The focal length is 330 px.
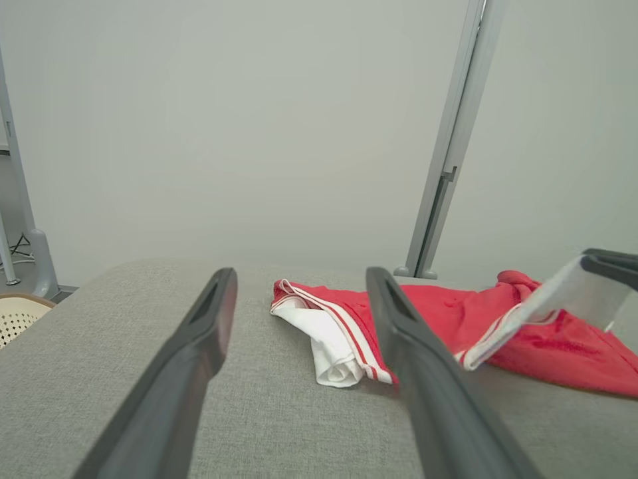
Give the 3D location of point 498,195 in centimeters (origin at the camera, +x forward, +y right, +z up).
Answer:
(77.2, 41.7, 10.2)

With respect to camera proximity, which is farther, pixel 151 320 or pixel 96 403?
pixel 151 320

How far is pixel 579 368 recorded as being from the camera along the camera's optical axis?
303 mm

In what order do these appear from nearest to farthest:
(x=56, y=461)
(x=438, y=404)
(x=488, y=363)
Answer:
(x=438, y=404)
(x=56, y=461)
(x=488, y=363)

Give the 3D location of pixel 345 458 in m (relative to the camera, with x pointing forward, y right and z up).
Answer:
(0.213, 0.018, -0.148)

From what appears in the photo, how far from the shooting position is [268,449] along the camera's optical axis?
0.701 ft

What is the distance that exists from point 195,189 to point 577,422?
762 millimetres

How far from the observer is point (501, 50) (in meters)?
0.666

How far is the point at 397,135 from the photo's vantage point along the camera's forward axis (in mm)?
727

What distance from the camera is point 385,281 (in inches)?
3.74

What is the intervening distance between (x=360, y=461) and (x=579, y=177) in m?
0.835

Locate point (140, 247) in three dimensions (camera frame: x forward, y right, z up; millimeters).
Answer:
(819, -456, -20)

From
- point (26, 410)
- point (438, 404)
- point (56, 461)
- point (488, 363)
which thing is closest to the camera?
point (438, 404)

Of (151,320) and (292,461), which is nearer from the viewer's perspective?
(292,461)

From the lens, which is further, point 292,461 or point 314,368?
point 314,368

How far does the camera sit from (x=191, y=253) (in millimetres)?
821

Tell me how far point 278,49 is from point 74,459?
2.321 ft

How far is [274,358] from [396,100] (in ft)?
1.991

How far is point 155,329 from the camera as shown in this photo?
1.050 feet

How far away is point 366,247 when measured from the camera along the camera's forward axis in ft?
2.702

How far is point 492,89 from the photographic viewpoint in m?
0.691

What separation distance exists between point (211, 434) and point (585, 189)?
91.6 cm

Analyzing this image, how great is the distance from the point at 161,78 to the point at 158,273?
0.458 m
